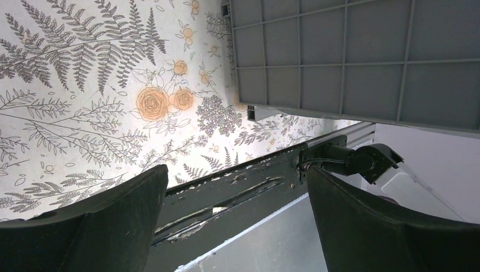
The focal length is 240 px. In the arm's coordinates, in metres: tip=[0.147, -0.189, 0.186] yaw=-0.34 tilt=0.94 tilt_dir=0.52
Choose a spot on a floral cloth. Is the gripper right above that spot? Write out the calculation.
Floral cloth: at (119, 96)
Going straight down, the gripper lands at: (134, 130)
Error right in the picture ≈ -0.014 m
Error up in the picture ≈ 0.040 m
Picture right, in the arm's axes = (cos(yaw), sin(yaw)) = (cos(-0.34), sin(-0.34)) = (0.943, -0.333)
Picture up, in the arm's axes = (-sin(yaw), cos(yaw)) = (0.333, 0.943)
Move = error right · picture right + error up · picture up = -0.014 · (0.943, -0.333) + 0.040 · (0.333, 0.943) = (0.000, 0.042) m
New position = tip + move = (0.147, -0.189) + (0.000, 0.042) = (0.147, -0.147) m
Length of the move = √(0.000² + 0.042²) = 0.042 m
Lined up (within 0.02 m)? 0.042 ≥ 0.02, so no
